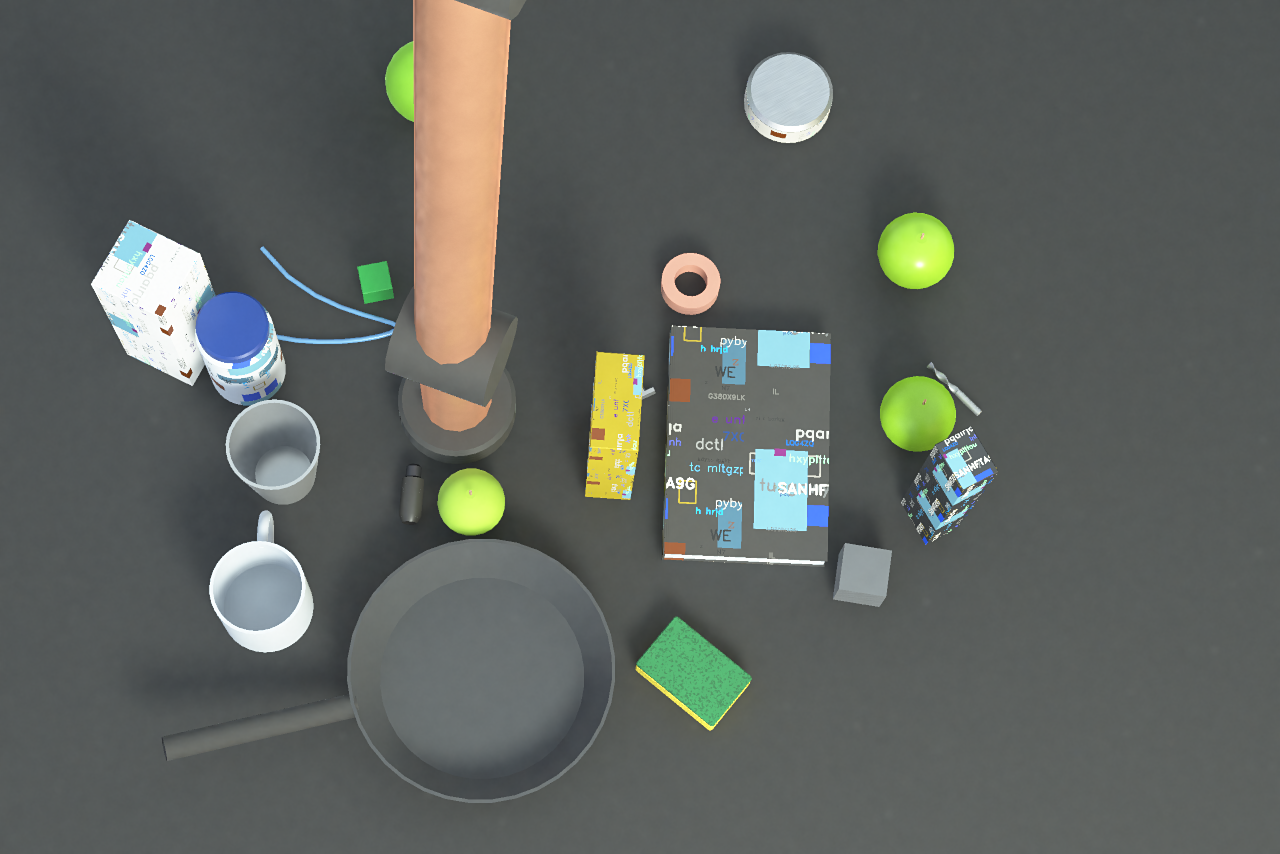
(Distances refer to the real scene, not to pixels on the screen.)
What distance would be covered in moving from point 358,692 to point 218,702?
0.134 meters

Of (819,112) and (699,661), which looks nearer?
(699,661)

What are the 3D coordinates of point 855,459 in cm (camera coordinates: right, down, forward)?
(20.4, 3.1, 222.4)

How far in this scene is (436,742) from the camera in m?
2.125

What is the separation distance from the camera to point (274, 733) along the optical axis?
81.60 inches

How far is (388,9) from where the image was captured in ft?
7.658

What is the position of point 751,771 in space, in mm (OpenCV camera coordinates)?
(101, 313, 2135)

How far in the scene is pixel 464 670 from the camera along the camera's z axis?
7.038 feet

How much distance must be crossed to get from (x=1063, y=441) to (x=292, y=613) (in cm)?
74.4

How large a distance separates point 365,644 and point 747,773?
36.5cm

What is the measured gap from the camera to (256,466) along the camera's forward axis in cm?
219.1

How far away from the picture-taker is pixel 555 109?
231.2cm

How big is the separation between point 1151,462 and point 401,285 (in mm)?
735

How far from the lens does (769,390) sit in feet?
7.266

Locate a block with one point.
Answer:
[862, 575]

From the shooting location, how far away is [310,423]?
2.109m
